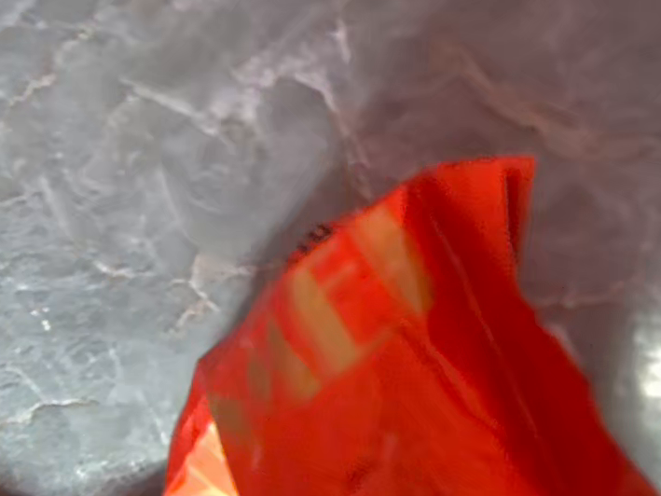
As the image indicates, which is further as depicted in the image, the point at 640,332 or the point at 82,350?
the point at 82,350

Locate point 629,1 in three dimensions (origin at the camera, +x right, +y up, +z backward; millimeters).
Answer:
(39, 30, -80)

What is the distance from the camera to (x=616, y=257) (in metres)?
0.091

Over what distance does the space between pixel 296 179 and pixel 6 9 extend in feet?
0.180

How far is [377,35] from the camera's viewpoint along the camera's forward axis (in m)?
0.089

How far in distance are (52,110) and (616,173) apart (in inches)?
3.53

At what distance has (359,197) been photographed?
0.097 m

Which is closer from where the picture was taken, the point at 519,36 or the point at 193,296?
the point at 519,36

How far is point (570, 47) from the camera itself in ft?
0.274

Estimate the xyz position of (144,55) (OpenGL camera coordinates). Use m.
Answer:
(-0.029, 0.029, -0.098)

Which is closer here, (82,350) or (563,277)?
(563,277)

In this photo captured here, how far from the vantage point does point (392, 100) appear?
9.1cm

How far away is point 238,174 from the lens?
101 millimetres

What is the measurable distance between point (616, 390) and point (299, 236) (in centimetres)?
5.4

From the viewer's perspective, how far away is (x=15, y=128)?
10.8 cm

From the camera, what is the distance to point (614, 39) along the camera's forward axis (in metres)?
0.082
